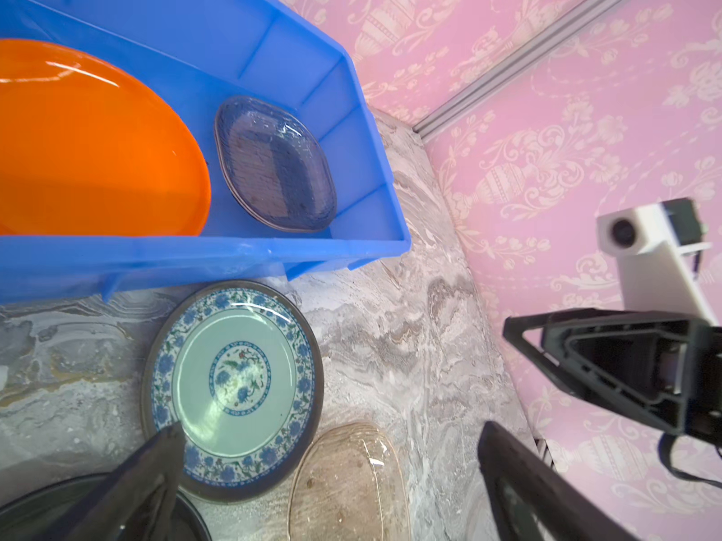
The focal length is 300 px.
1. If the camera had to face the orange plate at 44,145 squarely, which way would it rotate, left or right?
left
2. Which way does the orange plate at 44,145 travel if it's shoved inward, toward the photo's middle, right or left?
right
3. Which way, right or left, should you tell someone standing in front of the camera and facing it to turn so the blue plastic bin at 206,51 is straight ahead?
right
